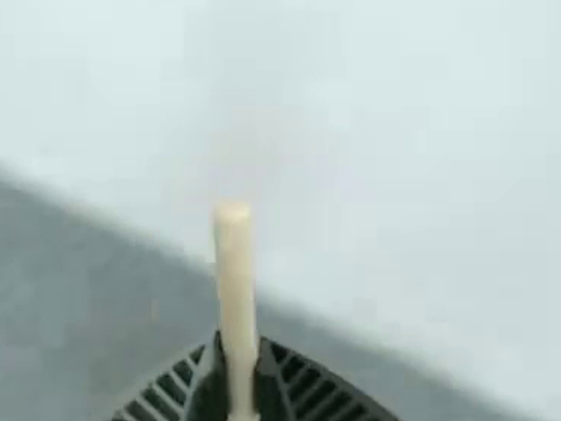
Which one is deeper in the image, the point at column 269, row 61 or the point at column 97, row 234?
The point at column 97, row 234 lies farther out.
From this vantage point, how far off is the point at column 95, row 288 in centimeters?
44.3 cm.
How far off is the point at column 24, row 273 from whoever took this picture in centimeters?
Somewhere near 41.9 cm.
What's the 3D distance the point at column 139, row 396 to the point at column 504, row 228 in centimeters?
Best guess: 38.6 cm.
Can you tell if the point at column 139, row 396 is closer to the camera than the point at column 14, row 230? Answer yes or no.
Yes.
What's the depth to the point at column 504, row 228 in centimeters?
It's roughly 45.5 cm from the lens.
